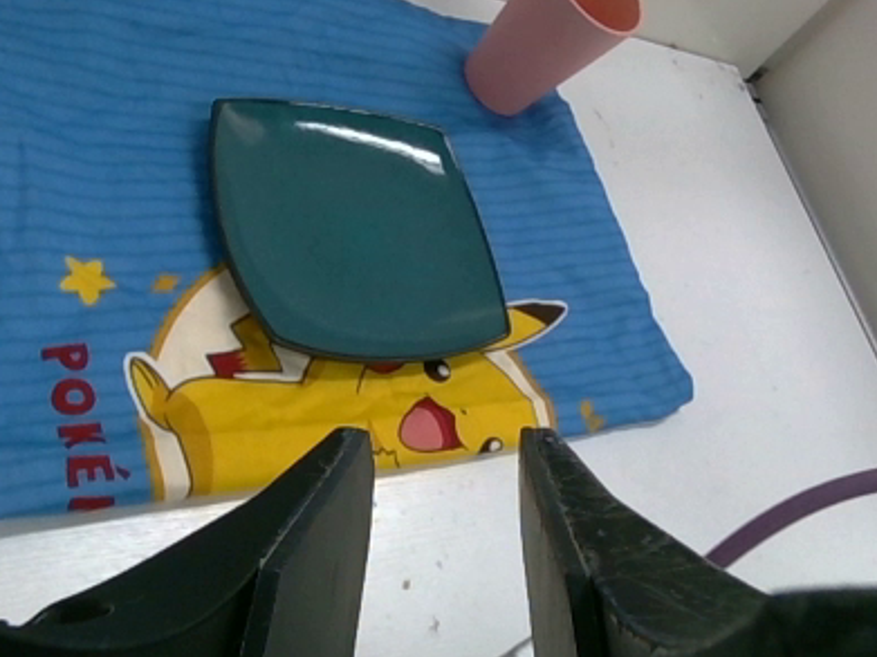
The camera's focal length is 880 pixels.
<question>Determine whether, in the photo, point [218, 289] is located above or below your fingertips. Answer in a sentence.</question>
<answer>Point [218, 289] appears above the fingertips in the photo.</answer>
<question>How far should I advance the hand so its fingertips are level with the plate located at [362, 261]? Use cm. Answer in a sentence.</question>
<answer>For the fingertips to be even with the plate located at [362, 261], the arm must advance 29.2 centimeters.</answer>
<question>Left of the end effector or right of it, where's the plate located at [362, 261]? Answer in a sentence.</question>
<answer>In this image, the plate located at [362, 261] sits on the gripper's left.</answer>
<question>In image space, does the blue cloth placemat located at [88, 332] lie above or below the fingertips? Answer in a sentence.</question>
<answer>In the photo, the blue cloth placemat located at [88, 332] is above the fingertips.</answer>
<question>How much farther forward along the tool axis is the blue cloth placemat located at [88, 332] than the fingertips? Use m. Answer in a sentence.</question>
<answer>The approach-axis offset between the TCP and the blue cloth placemat located at [88, 332] is 0.197 meters.</answer>
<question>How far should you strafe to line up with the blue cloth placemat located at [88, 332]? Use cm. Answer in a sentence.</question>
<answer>Compared with the fingertips, the blue cloth placemat located at [88, 332] sits off to the side by 18.5 centimeters left.</answer>
